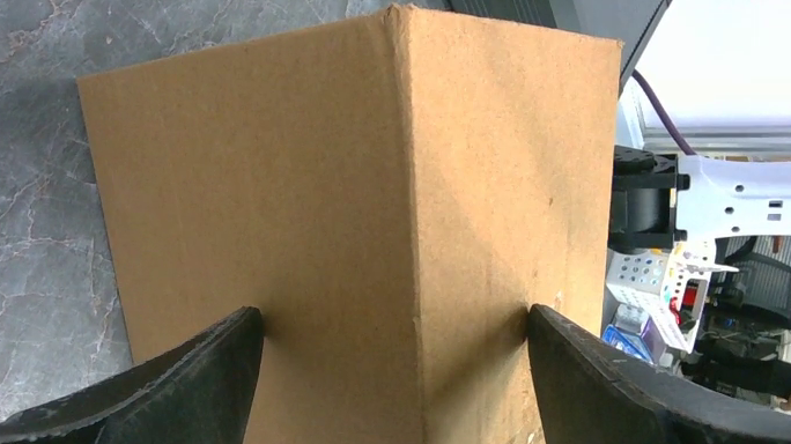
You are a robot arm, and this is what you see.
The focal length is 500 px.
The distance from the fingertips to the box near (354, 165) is 5.7 cm.
